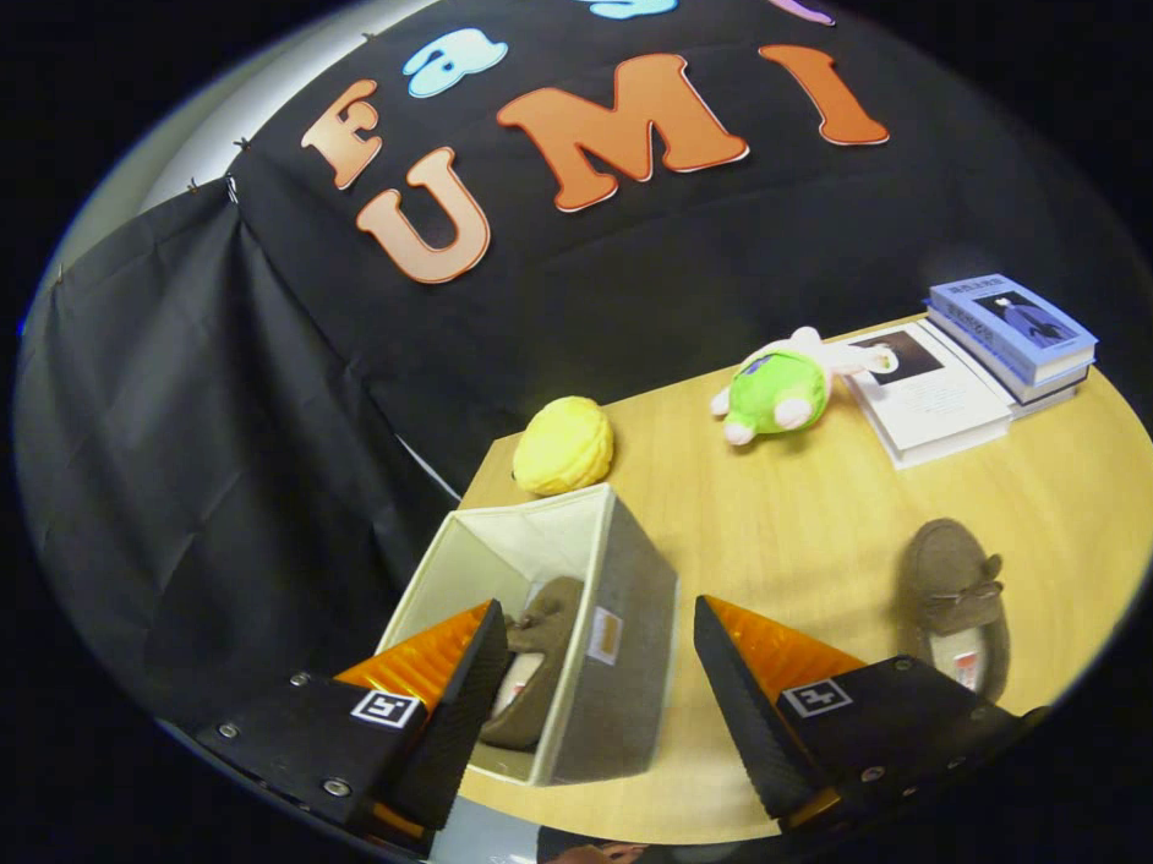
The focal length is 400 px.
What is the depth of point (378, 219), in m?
0.657
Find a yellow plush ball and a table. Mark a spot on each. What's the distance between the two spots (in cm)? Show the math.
Yellow plush ball: pixel (563, 446), depth ≈ 54.6 cm
Table: pixel (817, 521), depth ≈ 36.6 cm
Offset across the image ≈ 28.8 cm
Depth offset = 54.6 - 36.6 = 18.0 cm
Distance = sqrt(offset across the image^2 + depth offset^2) = sqrt(28.8^2 + 18.0^2) = 34.0 cm
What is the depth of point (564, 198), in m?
0.590
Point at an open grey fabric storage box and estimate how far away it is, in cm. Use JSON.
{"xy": [623, 632], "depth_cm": 25.2}
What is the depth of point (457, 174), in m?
0.573
